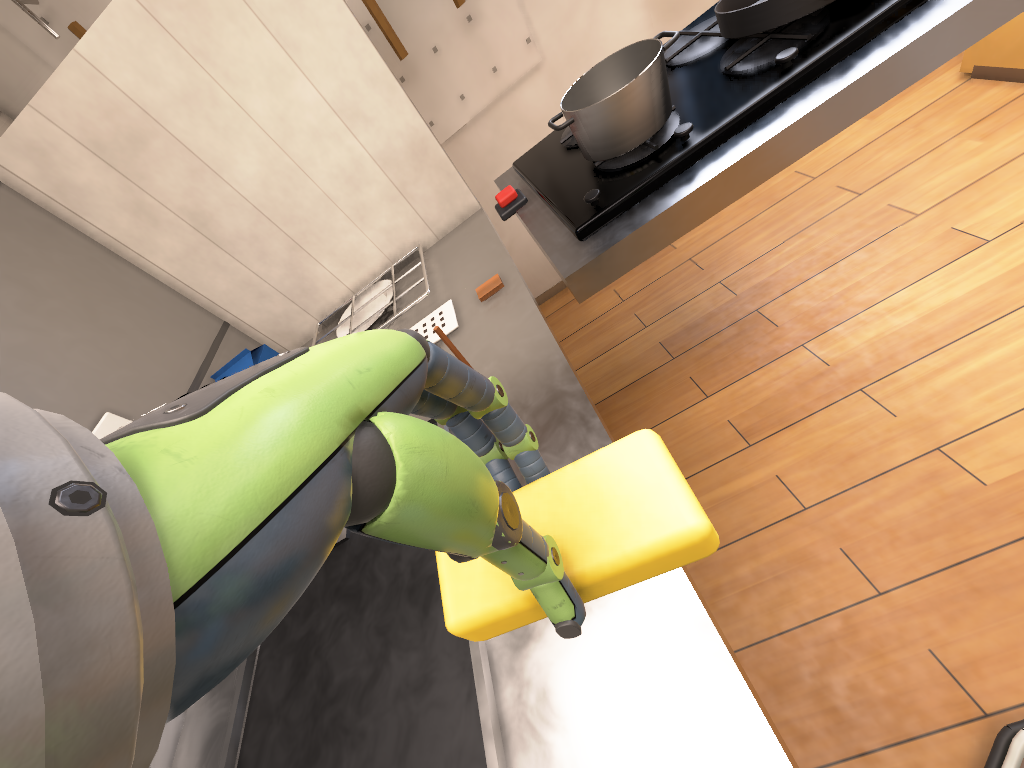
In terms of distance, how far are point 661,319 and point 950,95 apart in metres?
1.510

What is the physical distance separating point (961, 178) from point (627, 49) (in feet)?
5.031

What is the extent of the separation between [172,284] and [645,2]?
1999mm

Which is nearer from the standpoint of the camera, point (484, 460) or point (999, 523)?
point (484, 460)

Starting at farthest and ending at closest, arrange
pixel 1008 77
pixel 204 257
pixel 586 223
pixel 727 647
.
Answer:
pixel 1008 77, pixel 204 257, pixel 586 223, pixel 727 647

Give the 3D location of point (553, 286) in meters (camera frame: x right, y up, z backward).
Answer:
(0.246, 0.579, -2.245)

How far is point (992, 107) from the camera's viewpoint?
58.88 inches

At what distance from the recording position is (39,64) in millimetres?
1211

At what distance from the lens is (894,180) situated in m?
1.545

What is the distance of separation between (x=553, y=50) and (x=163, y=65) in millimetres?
1302

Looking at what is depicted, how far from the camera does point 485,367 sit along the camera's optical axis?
0.802m

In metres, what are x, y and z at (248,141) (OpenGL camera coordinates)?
(-0.699, 0.643, -1.003)

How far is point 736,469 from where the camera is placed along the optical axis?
1279 millimetres

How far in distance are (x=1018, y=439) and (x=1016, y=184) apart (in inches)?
38.90

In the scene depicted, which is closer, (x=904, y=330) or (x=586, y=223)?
(x=586, y=223)

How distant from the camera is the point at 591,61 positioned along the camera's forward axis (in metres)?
1.562

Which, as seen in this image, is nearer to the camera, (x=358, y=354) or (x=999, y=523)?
(x=358, y=354)

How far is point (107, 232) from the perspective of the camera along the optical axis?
1.060m

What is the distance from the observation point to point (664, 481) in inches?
6.14

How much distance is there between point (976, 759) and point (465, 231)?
1733mm

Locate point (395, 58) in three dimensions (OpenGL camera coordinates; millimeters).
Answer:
(-432, 1207, -1403)

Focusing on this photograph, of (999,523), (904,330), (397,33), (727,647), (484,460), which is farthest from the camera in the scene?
(397,33)

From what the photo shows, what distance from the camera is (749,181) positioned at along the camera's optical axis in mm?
747
